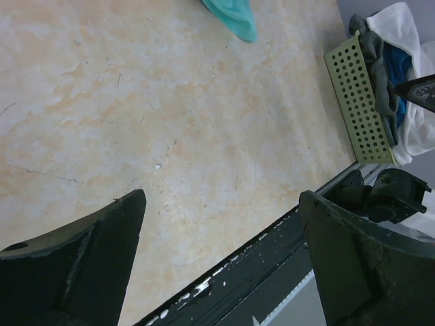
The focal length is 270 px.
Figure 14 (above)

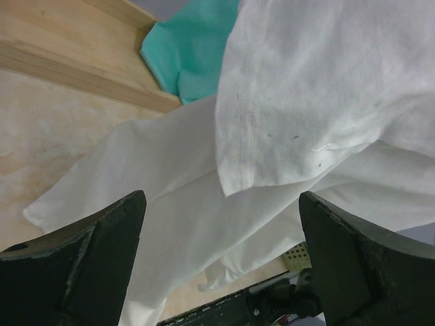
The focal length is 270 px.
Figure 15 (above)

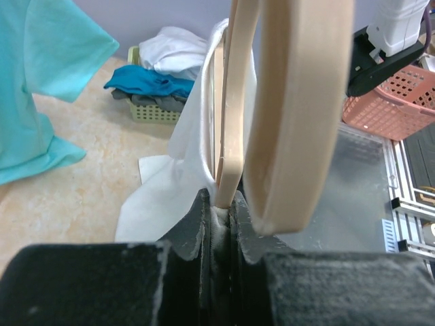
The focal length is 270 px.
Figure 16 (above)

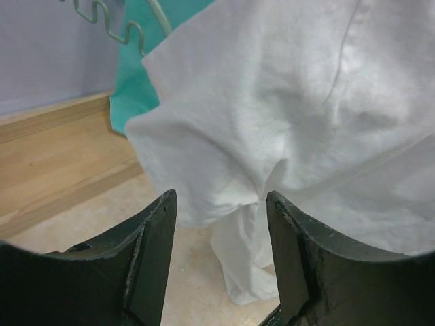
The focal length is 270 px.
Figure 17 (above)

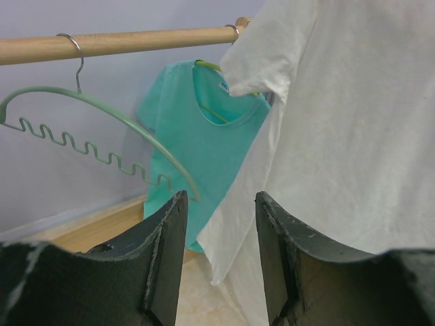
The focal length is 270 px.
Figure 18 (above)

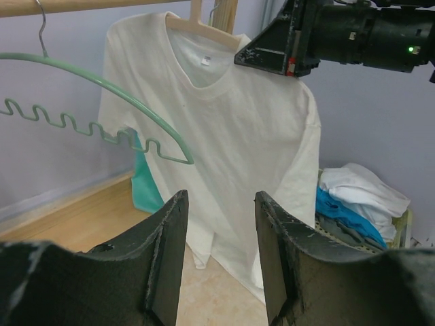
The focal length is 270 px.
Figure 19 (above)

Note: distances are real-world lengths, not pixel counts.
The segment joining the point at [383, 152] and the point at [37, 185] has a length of one hundred one centimetres.
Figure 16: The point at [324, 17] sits five centimetres from the camera.
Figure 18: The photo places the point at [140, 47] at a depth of thirty-nine centimetres.
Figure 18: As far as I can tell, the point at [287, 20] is twenty-nine centimetres from the camera.
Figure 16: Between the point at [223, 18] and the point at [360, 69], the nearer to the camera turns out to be the point at [360, 69].
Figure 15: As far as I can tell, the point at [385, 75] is fifteen centimetres from the camera.
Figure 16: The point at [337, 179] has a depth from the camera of seventy-six centimetres.
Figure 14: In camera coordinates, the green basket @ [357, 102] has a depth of fifty-seven centimetres.
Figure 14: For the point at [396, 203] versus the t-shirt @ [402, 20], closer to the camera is the point at [396, 203].
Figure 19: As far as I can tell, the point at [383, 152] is seventy-seven centimetres from the camera.
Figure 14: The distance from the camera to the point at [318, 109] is fifty-six centimetres.
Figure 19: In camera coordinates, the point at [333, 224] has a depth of sixty-eight centimetres.
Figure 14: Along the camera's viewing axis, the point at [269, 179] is forty-six centimetres out.
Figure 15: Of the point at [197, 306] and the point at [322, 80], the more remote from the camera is the point at [197, 306].
